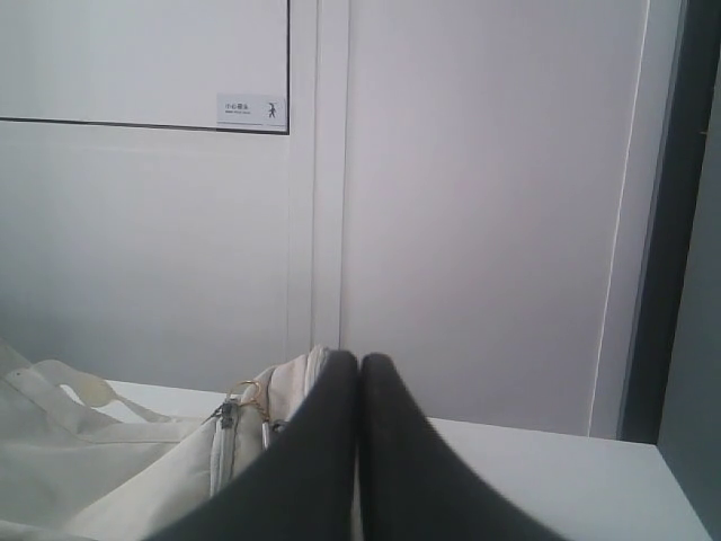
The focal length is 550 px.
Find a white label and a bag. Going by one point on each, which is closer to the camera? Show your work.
White label: at (241, 112), depth ≈ 115.4 cm
Bag: at (86, 473), depth ≈ 49.3 cm
Depths: 49.3 < 115.4
Answer: bag
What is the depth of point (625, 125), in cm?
102.0
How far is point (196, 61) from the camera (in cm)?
114.7
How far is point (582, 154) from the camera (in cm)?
104.5
